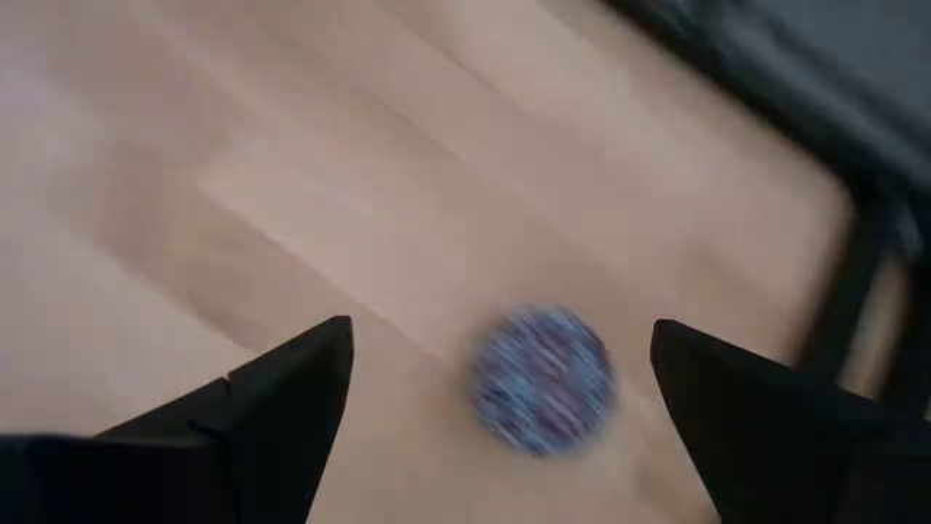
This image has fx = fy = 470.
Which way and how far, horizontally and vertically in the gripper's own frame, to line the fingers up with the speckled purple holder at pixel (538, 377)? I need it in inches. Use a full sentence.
To line the gripper up with the speckled purple holder at pixel (538, 377) in its own frame, it should move 0.9 in right and 2.6 in down.
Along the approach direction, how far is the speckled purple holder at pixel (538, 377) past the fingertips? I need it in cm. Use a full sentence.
Depth-wise, along the approach, the speckled purple holder at pixel (538, 377) lies in front of the fingers by 8.1 cm.
